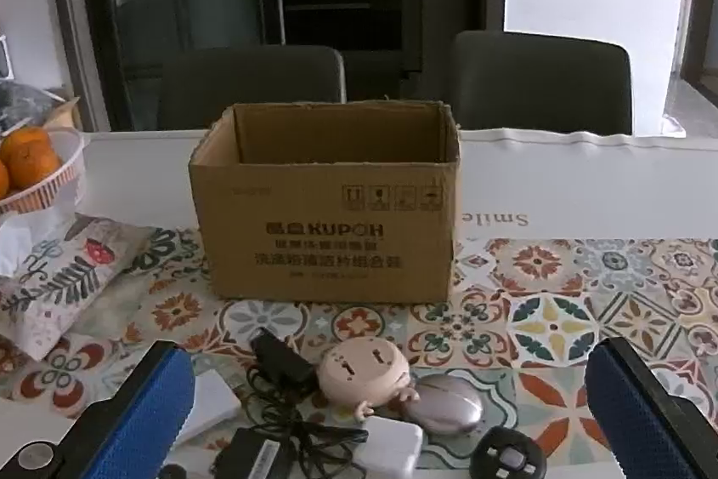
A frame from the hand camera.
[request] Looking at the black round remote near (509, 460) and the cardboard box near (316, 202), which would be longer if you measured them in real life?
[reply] the cardboard box
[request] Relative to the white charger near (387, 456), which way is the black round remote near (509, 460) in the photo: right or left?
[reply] right
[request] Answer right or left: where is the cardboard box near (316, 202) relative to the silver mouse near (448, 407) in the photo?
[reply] left
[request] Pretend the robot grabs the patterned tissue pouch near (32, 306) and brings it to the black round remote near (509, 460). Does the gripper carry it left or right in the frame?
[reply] right
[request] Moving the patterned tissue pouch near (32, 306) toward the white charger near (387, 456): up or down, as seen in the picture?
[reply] down
